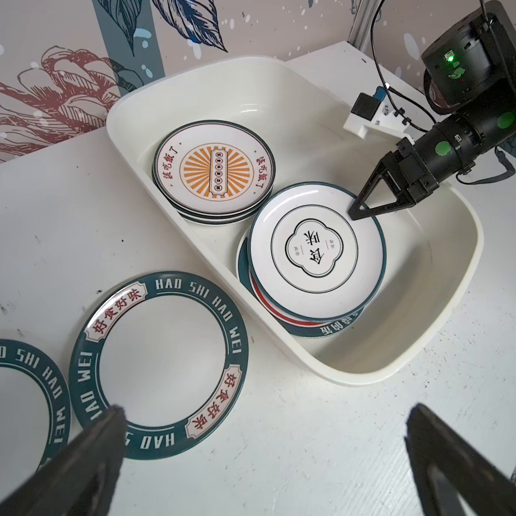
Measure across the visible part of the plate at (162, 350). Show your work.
Actual span: about 17.8 cm
Edge pixels: (93, 313), (227, 413)
Apparent span = sqrt((227 - 93)^2 + (413 - 313)^2) = 167 px
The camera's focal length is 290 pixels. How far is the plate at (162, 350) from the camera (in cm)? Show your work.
Depth = focal length * actual span / apparent span = 290 * 17.8 / 167 = 30.9 cm
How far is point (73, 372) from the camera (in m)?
0.29
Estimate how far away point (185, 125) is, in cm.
46.6
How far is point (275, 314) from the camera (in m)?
0.35
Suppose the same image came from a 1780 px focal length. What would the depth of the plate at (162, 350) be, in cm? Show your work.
Depth = focal length * actual span / apparent span = 1780 * 17.8 / 167 = 189.7 cm
